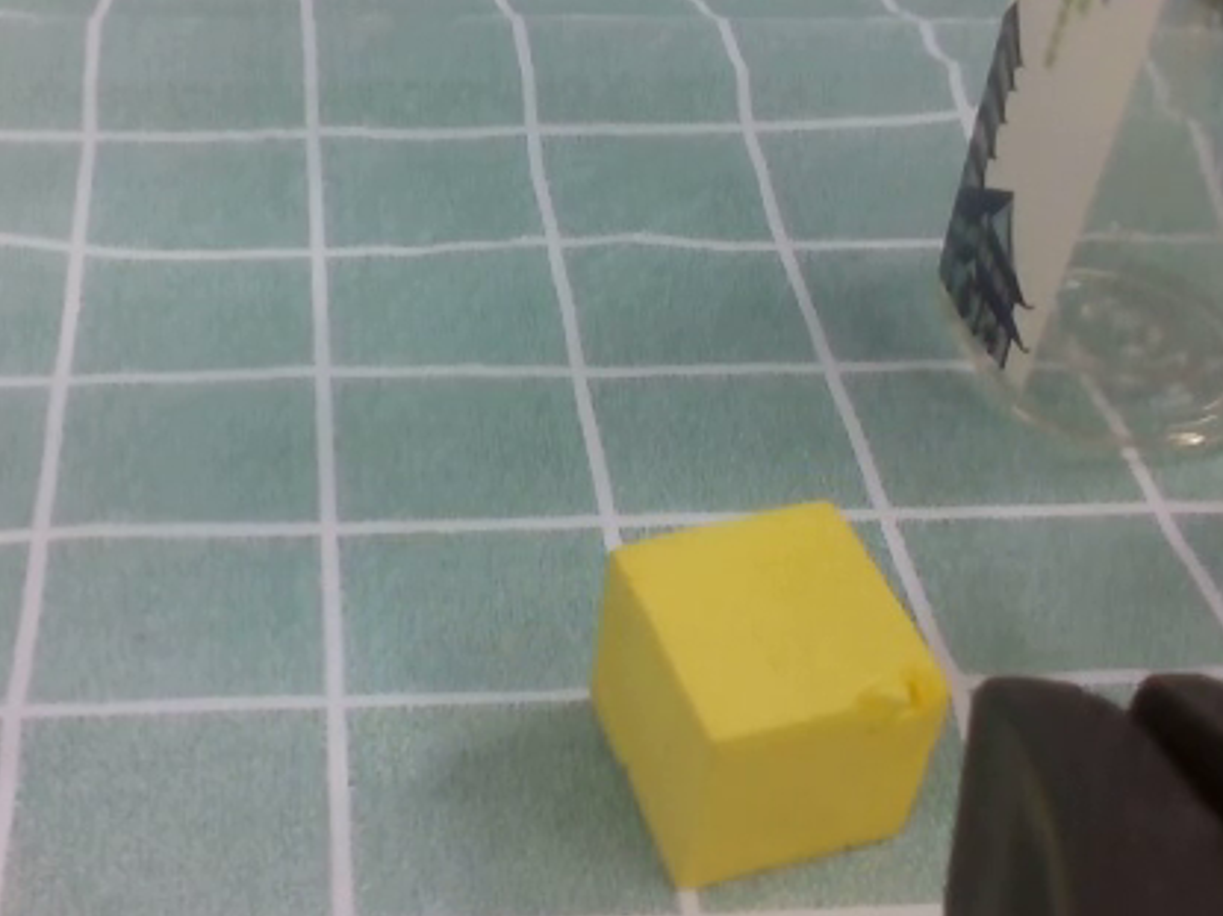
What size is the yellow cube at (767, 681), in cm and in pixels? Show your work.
Actual span: about 4.8 cm
Edges: (726, 521), (813, 857)
Apparent span = sqrt((813 - 726)^2 + (857 - 521)^2) = 347 px
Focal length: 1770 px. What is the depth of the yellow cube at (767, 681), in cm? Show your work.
Depth = focal length * actual span / apparent span = 1770 * 4.8 / 347 = 24.5 cm
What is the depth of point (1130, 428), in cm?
32.2
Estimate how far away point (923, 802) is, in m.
0.260
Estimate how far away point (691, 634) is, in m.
0.233
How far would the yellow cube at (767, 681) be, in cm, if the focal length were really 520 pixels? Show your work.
Depth = focal length * actual span / apparent span = 520 * 4.8 / 347 = 7.2 cm
